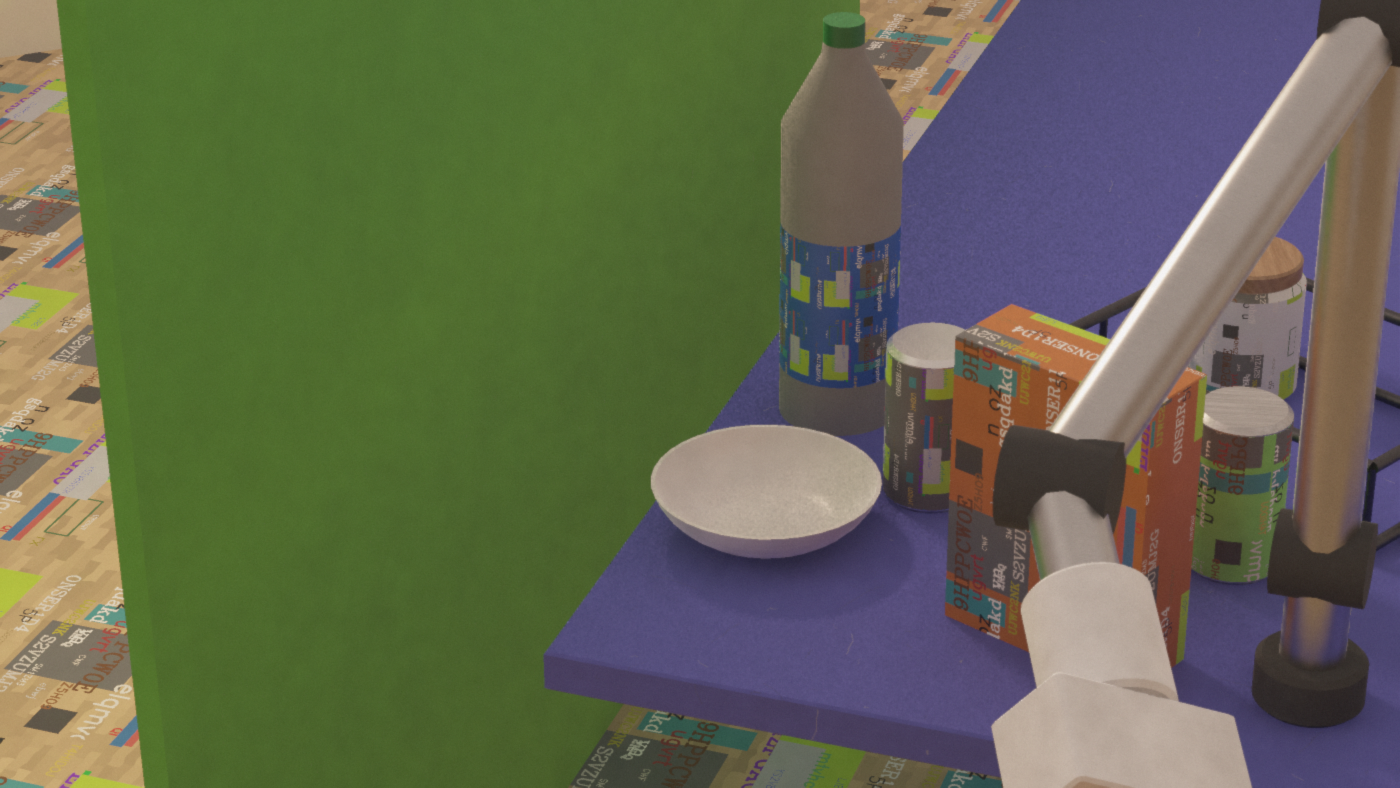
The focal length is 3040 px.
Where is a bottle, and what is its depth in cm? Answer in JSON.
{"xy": [839, 238], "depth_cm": 217.6}
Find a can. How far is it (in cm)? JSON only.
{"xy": [1240, 483], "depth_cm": 202.2}
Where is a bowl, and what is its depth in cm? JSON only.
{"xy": [766, 489], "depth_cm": 217.1}
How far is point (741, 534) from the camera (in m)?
2.119
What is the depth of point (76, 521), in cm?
344.9
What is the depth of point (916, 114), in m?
4.477
